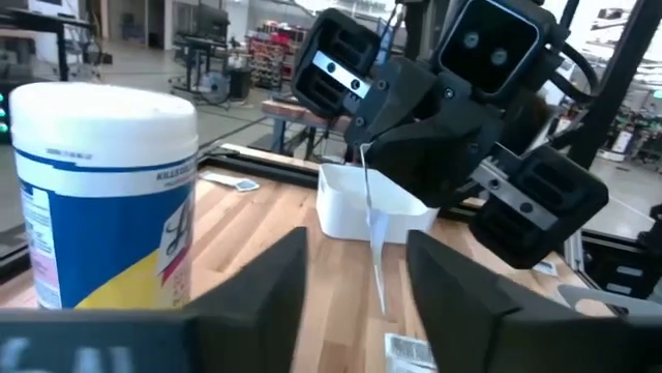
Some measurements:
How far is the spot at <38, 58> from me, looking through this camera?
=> Around 3.00 meters.
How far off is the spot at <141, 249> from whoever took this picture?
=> Maybe 0.23 meters.
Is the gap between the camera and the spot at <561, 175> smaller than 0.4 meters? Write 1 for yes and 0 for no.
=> 1
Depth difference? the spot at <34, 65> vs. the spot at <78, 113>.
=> Close to 2.79 meters.
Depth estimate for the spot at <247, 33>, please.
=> About 4.63 meters.
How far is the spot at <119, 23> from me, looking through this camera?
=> Its depth is about 4.95 meters.
